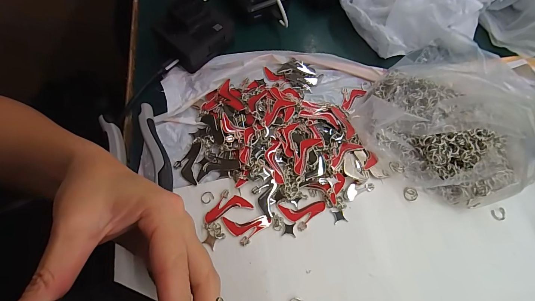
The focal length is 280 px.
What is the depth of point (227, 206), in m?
0.267
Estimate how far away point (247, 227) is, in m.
0.257
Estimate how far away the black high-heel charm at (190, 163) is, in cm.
28.6
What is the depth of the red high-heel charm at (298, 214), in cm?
26.8
